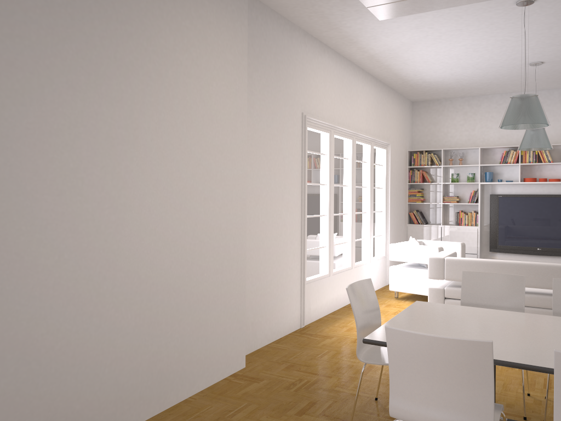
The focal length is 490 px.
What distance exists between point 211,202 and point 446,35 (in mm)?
3776

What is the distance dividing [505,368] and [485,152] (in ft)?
18.6

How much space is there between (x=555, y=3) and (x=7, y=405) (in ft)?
18.6

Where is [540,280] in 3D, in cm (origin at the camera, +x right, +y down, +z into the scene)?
(273, 84, 510)

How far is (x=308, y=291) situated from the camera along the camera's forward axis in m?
5.88

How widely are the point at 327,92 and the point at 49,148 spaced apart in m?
4.24

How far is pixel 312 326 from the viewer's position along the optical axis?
5757 millimetres

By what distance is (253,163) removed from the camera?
4.79 m

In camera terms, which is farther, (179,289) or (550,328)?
(179,289)

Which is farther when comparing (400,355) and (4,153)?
(4,153)

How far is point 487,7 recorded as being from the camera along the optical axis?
16.4 feet

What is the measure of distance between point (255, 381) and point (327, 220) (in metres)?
2.78

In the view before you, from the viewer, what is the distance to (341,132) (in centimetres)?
672

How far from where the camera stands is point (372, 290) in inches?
143

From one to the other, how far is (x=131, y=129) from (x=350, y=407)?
250 centimetres

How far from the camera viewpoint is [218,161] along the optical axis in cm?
401

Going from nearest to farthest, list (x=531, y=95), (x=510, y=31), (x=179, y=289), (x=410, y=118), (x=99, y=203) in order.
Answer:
(x=99, y=203) → (x=179, y=289) → (x=531, y=95) → (x=510, y=31) → (x=410, y=118)

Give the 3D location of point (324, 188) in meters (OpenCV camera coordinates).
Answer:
(0.57, -0.16, 6.35)

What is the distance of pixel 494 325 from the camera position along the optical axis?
3.11 metres

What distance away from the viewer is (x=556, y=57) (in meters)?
6.76

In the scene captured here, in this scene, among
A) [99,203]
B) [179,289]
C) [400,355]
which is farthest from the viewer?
[179,289]

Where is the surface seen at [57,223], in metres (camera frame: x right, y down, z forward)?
(-1.25, 0.13, 2.72)

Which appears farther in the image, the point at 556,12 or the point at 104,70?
the point at 556,12
